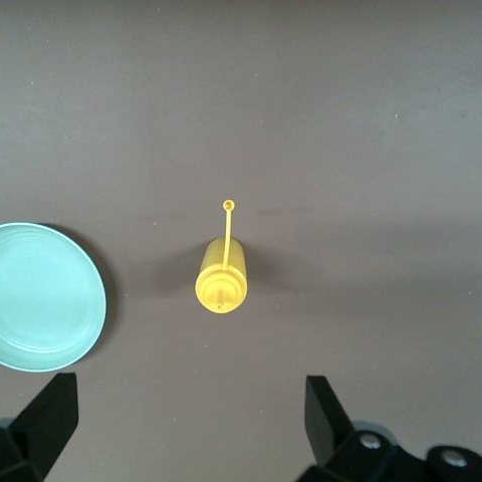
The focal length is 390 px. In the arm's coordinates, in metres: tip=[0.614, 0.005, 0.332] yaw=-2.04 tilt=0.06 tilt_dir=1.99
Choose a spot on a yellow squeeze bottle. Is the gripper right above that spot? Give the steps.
Yellow squeeze bottle: pixel (221, 283)
Spot straight below the gripper: (214, 276)
Error right in the picture ≈ 0.007 m
Error up in the picture ≈ -0.007 m
Picture right, in the arm's axes = (cos(yaw), sin(yaw)) = (cos(-2.04), sin(-2.04)) = (-0.452, -0.892)
Picture up, in the arm's axes = (-sin(yaw), cos(yaw)) = (0.892, -0.452)
Move = error right * picture right + error up * picture up = 0.007 * (-0.452, -0.892) + (-0.007) * (0.892, -0.452) = (-0.009, -0.003) m
Target = tip + move = (0.614, 0.005) + (-0.009, -0.003) = (0.605, 0.002) m
Distance to move = sqrt((-0.009)^2 + (-0.003)^2) = 0.009 m
Lined up (within 0.02 m)? 0.009 < 0.02, so yes
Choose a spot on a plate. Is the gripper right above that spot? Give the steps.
Plate: pixel (29, 296)
Spot straight below the gripper: (214, 276)
Error right in the picture ≈ -0.250 m
Error up in the picture ≈ -0.064 m
Picture right, in the arm's axes = (cos(yaw), sin(yaw)) = (cos(-2.04), sin(-2.04)) = (-0.452, -0.892)
Picture up, in the arm's axes = (-sin(yaw), cos(yaw)) = (0.892, -0.452)
Move = error right * picture right + error up * picture up = -0.250 * (-0.452, -0.892) + (-0.064) * (0.892, -0.452) = (0.056, 0.252) m
Target = tip + move = (0.614, 0.005) + (0.056, 0.252) = (0.670, 0.257) m
Distance to move = sqrt(0.056^2 + 0.252^2) = 0.258 m
Lined up (within 0.02 m)? 0.258 >= 0.02, so no
